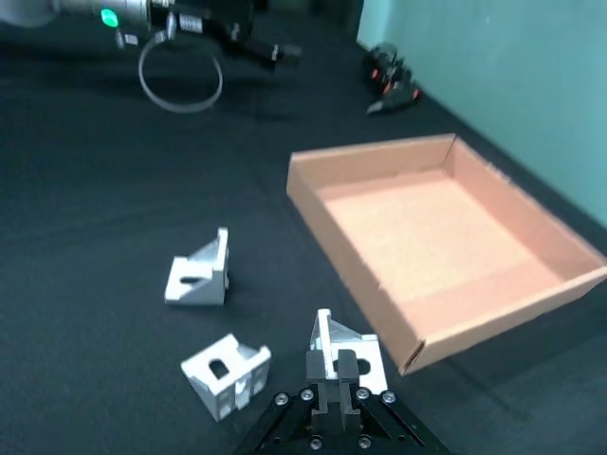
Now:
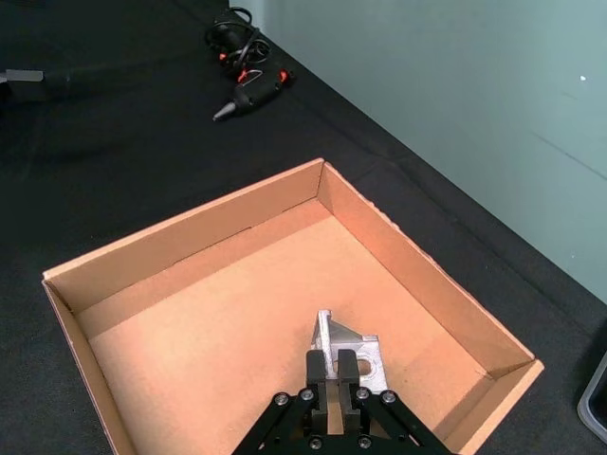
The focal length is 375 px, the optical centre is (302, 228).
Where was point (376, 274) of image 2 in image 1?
[484, 218]
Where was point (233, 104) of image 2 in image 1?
[381, 103]
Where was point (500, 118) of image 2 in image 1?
[586, 159]
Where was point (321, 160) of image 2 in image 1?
[453, 134]
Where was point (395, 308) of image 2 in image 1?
[498, 238]
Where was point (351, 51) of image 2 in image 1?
[453, 99]
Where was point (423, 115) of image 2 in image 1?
[512, 154]
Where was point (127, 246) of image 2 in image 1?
[334, 156]
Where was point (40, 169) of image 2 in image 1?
[259, 120]
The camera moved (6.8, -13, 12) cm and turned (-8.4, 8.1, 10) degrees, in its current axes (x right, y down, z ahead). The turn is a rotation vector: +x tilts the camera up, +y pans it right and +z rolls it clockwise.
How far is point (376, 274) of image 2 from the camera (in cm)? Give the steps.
Match in image 1: (484, 218)
Lens distortion: small
With the camera's turn undone = (484, 218) rotated by (8.4, -8.1, -10) degrees = (416, 139)
Parallax in y = 139 − 274 = -135 px
Pixels from centre = 139 − 228 = -89 px
Depth = (focal length × move down − pixels from centre × move ahead) ÷ parallax = (375 × (-13) − (-89) × 12) ÷ (-135) = (-4875 − (-1068)) ÷ (-135) = -3807 ÷ (-135) = 28.2 cm
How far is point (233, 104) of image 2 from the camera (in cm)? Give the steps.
Match in image 1: (381, 103)
Lens distortion: small
With the camera's turn undone = (381, 103) rotated by (8.4, -8.1, -10) degrees = (302, 33)
Parallax in y = 33 − 104 = -71 px
Pixels from centre = 33 − 228 = -195 px
Depth = (focal length × move down − pixels from centre × move ahead) ÷ parallax = (375 × (-13) − (-195) × 12) ÷ (-71) = (-4875 − (-2340)) ÷ (-71) = -2535 ÷ (-71) = 35.7 cm
